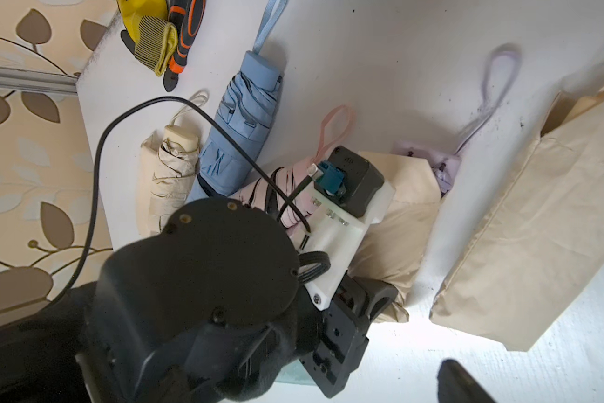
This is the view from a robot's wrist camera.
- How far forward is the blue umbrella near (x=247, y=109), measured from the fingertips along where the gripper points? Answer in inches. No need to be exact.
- 12 inches
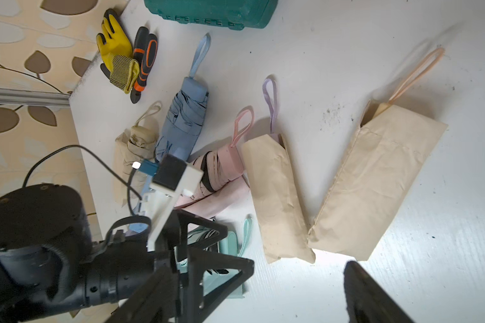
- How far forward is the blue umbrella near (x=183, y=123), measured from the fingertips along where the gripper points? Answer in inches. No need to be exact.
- 12 inches
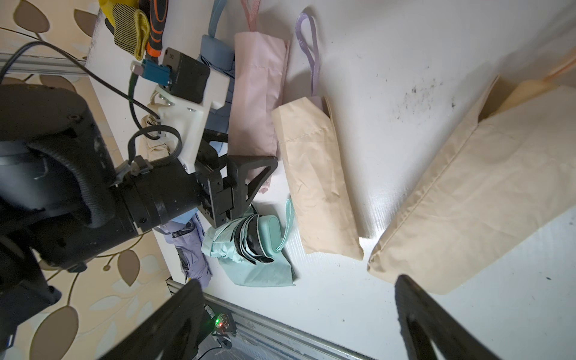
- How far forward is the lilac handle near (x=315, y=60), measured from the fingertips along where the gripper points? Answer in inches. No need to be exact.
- 7 inches
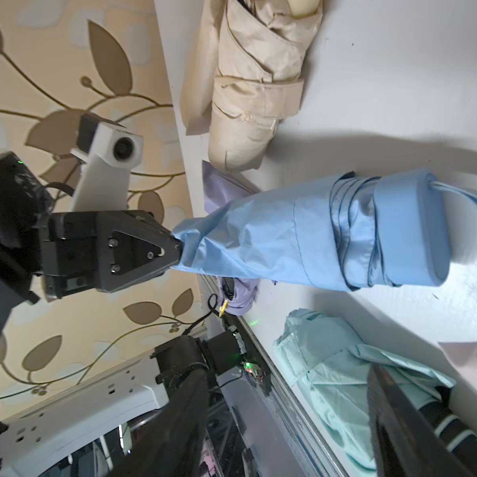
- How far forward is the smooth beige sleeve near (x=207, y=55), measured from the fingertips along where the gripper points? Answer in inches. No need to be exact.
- 7 inches
